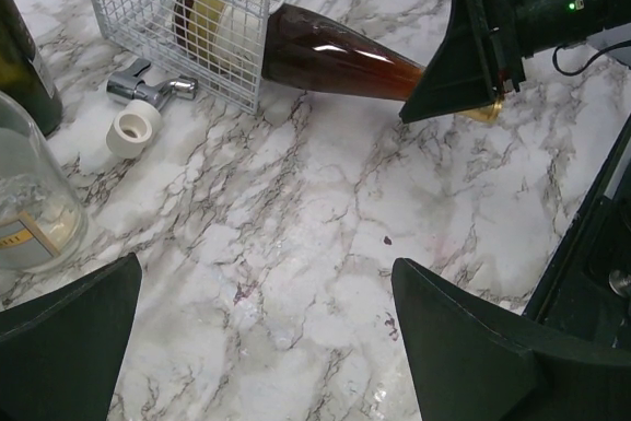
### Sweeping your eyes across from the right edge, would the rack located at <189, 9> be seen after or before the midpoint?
after

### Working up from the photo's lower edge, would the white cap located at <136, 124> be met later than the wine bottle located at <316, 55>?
no

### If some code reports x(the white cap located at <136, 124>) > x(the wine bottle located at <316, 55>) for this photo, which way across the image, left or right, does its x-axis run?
left

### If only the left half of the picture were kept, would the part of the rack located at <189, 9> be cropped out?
no

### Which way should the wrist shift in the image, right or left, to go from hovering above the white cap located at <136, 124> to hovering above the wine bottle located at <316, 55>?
right

